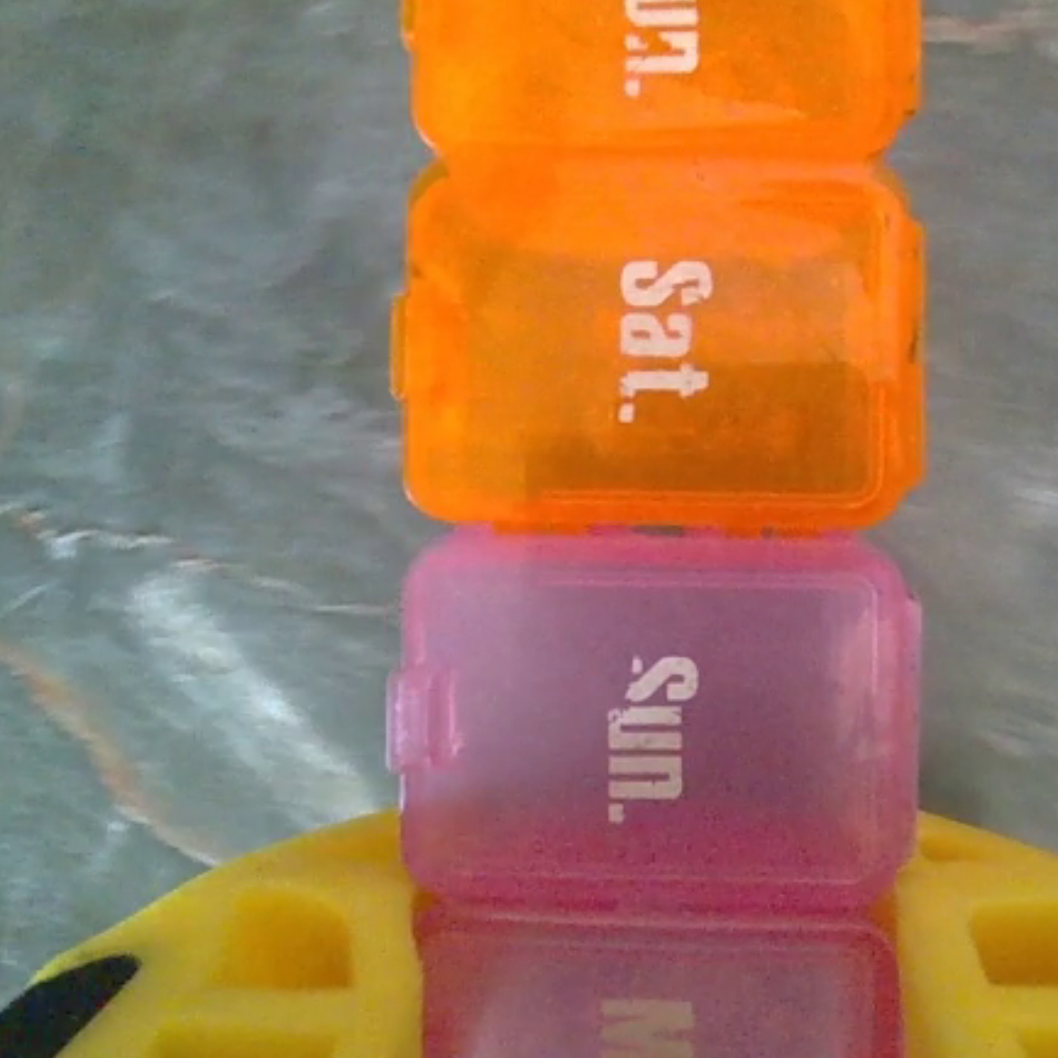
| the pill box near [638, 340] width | 2.7 cm |
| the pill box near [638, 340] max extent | 4.0 cm |
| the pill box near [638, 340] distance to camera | 7.2 cm |
